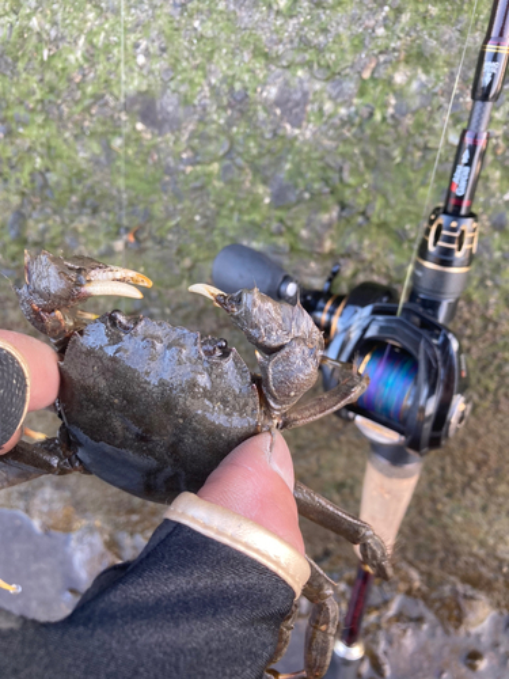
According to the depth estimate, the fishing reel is nineteen centimetres from the camera.
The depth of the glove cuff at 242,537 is twelve centimetres.
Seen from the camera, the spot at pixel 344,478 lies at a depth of twenty-nine centimetres.
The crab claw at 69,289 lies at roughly fifteen centimetres from the camera.
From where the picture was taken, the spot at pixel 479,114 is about seventeen centimetres away.
